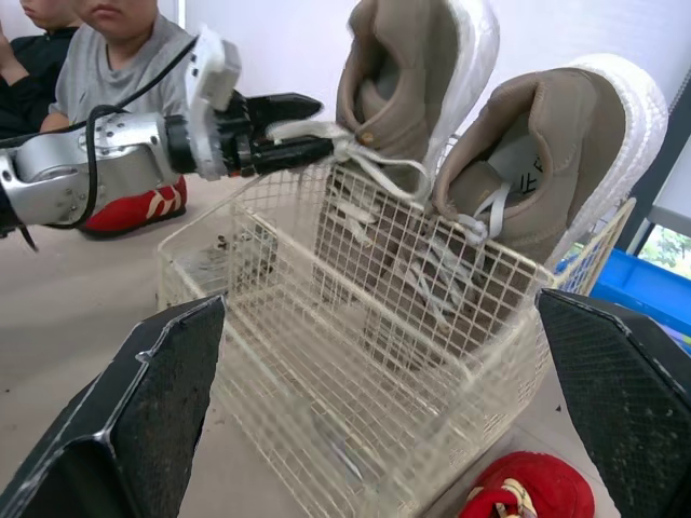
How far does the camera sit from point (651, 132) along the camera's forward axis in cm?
22.2

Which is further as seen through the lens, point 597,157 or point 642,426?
point 597,157

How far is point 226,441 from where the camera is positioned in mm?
303

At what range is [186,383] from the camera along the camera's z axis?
0.078m

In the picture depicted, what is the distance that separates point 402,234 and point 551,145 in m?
0.145

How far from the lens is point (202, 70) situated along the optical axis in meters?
0.287

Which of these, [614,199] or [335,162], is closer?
[614,199]

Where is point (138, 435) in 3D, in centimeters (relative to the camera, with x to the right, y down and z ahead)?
(-3.1, 2.6, 6.2)

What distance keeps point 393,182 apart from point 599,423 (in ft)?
0.845

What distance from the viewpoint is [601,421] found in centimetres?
7.6

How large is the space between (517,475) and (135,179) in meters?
0.352

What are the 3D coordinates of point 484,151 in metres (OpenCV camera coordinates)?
(0.088, -0.070, 0.264)

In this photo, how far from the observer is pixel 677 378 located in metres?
0.061

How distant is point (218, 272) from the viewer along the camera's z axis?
1.457 feet

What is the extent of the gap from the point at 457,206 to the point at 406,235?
66mm

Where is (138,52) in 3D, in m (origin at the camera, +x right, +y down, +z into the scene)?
(-0.458, -0.469, 0.925)

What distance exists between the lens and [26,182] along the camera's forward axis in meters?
0.296

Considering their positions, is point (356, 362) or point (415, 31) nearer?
point (415, 31)

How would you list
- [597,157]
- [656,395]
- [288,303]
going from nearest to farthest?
[656,395]
[597,157]
[288,303]

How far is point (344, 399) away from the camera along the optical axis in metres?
0.351

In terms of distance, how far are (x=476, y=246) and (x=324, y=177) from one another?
16.0cm

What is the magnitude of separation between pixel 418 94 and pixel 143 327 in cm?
26.4

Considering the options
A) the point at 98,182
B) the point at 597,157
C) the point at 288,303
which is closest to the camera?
the point at 597,157
